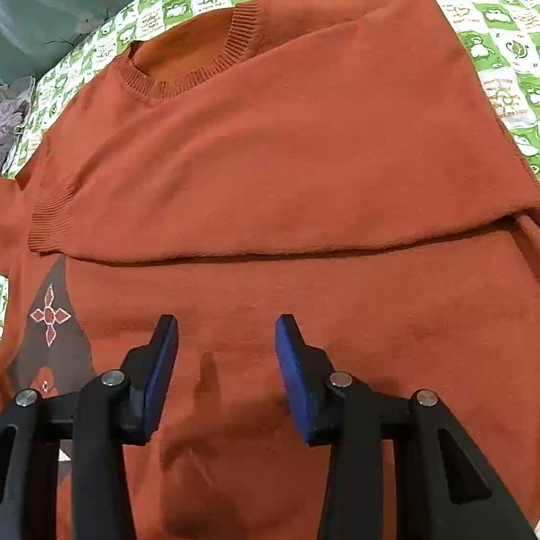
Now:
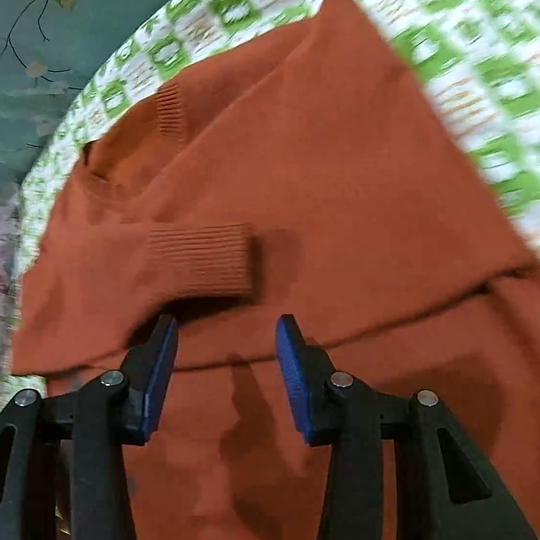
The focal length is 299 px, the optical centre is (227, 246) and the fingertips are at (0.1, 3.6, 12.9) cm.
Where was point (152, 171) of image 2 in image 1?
[205, 74]
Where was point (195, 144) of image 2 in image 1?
[260, 58]
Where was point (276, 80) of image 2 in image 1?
[351, 28]
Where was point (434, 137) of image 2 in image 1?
[480, 107]
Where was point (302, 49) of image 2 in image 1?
[381, 12]
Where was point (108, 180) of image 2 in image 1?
[151, 76]
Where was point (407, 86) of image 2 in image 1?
[465, 66]
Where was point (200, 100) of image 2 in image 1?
[281, 22]
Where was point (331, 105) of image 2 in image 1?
[400, 59]
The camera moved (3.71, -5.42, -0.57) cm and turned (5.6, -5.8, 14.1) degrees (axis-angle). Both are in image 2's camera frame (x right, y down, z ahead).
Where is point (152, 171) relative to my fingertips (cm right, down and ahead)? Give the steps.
Match in image 1: (205, 74)
Lens distortion: too large to triangulate
Depth ≈ 24.6 cm
Right of the camera ≈ -6.4 cm
Down from the camera ≈ -6.4 cm
Offset = (right, down, depth) - fingertips = (-6.4, -6.4, 24.6) - (0.1, 3.6, 12.9) = (-6.5, -10.0, 11.7) cm
Between the fingers? no
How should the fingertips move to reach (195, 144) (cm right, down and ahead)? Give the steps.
Match in image 1: (260, 58)
Lens distortion: too large to triangulate
Depth ≈ 21.7 cm
Right of the camera ≈ -2.5 cm
Down from the camera ≈ -7.7 cm
Offset = (right, down, depth) - fingertips = (-2.5, -7.7, 21.7) - (0.1, 3.6, 12.9) = (-2.6, -11.3, 8.8) cm
Between the fingers? no
